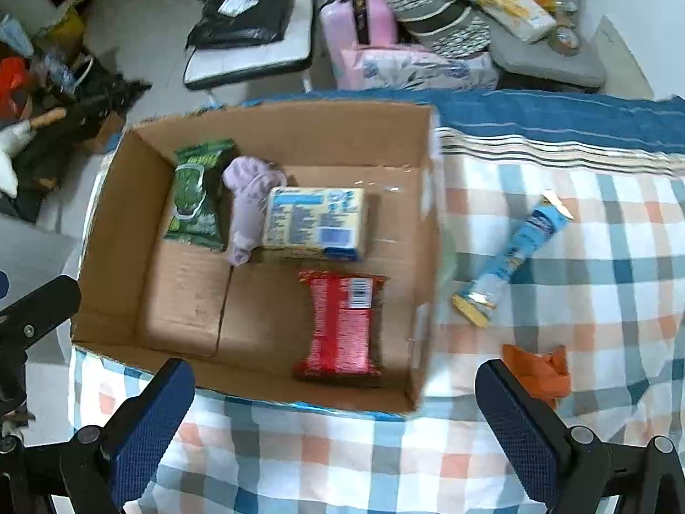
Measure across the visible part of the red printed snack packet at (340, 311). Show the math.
Real span ≈ 9.7 cm
Edges: (338, 377), (342, 273)
Apparent span = √((342 − 338)² + (377 − 273)²) = 104 px
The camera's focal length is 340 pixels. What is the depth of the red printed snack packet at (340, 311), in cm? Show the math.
Distance from the camera = focal length × real span ÷ apparent span = 340 × 9.7 ÷ 104 = 31.7 cm
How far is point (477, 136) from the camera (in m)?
0.375
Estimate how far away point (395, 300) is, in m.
0.340
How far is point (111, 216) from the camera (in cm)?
32.6
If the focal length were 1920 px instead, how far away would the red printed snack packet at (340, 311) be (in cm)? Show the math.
Distance from the camera = focal length × real span ÷ apparent span = 1920 × 9.7 ÷ 104 = 179.1 cm
